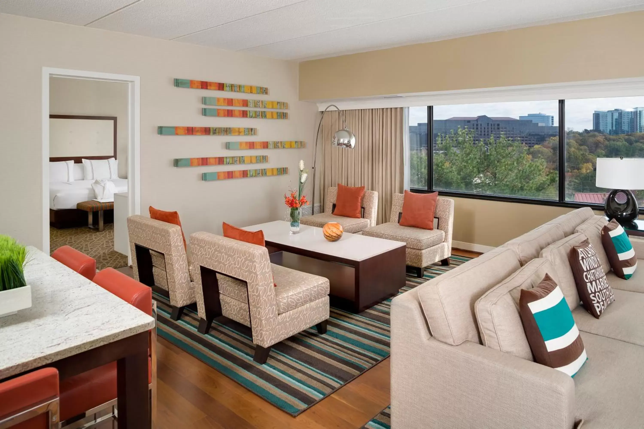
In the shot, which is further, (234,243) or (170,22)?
(170,22)

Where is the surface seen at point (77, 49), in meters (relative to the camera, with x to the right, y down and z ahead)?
(-2.26, -1.53, 4.45)

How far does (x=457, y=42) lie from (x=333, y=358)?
139 inches

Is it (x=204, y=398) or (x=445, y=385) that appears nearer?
(x=445, y=385)

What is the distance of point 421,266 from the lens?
4812 mm

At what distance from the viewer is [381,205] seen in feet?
21.4

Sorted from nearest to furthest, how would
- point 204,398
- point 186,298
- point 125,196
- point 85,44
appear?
1. point 204,398
2. point 186,298
3. point 85,44
4. point 125,196

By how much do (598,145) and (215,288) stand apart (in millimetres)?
4092

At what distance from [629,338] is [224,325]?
2602mm

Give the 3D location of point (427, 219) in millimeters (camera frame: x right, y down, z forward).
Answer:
(1140, 57, 5184)

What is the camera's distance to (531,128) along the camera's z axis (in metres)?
5.34

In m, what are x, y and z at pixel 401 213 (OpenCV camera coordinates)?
(0.91, -0.01, 5.55)

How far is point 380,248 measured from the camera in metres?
4.12

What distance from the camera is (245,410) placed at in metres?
2.54

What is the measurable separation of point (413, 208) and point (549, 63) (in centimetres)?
193

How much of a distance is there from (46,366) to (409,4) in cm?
339

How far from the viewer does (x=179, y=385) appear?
9.11 feet

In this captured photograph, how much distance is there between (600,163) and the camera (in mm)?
4113

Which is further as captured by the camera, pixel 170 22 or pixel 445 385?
pixel 170 22

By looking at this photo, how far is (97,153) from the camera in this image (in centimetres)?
864

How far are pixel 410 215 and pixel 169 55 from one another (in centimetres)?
312

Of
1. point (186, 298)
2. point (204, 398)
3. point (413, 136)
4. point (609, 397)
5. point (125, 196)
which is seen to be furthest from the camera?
point (413, 136)

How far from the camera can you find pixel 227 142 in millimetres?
5766
